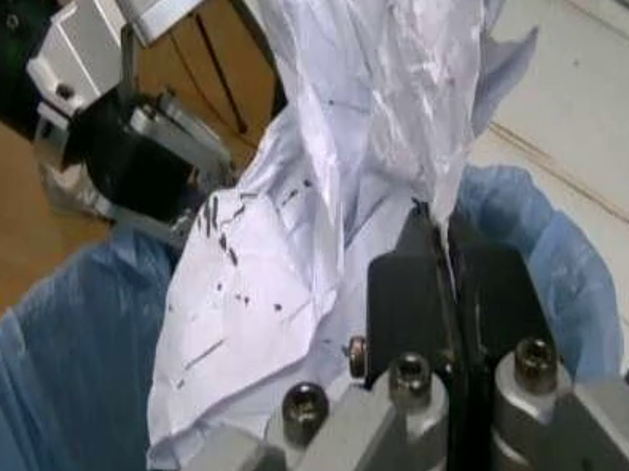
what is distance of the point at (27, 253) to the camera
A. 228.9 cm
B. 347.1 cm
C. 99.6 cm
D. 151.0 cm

D

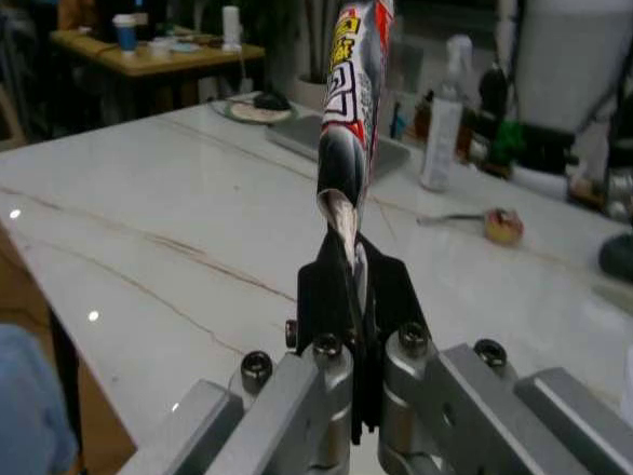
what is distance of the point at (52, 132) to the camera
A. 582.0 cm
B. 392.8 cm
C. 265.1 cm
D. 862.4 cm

C

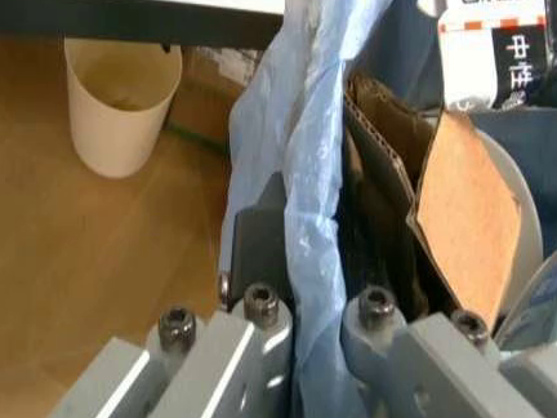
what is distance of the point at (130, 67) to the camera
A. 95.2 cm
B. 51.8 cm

A

